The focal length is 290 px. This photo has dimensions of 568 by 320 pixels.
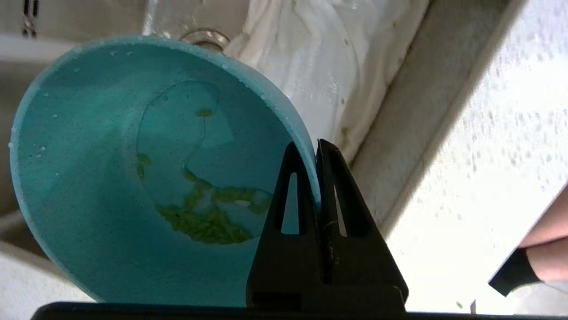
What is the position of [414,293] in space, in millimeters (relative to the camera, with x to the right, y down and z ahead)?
(121, 124, 265)

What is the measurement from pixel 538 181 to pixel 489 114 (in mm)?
67

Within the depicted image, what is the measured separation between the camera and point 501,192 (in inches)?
8.96

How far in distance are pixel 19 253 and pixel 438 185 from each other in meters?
0.506

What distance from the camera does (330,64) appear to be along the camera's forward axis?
16.46 inches

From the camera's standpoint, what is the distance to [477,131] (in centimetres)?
22.0

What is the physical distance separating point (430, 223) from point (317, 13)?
319 mm

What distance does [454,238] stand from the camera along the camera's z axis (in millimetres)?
245

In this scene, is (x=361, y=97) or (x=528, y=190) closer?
(x=528, y=190)

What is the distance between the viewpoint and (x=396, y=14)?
0.391 metres

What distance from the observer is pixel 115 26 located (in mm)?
422

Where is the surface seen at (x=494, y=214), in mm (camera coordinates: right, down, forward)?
(172, 44, 233)

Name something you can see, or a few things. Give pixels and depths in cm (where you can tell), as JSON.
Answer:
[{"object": "white cloth", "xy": [337, 66], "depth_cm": 41.8}, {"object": "bowl", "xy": [133, 178]}, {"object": "sink", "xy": [88, 26], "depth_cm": 38.5}]

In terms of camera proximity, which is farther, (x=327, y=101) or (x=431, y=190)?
(x=327, y=101)

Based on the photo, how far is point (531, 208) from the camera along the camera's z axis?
0.742 ft

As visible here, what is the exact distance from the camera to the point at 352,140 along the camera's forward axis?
0.437 m

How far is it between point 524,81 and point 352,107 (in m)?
0.234
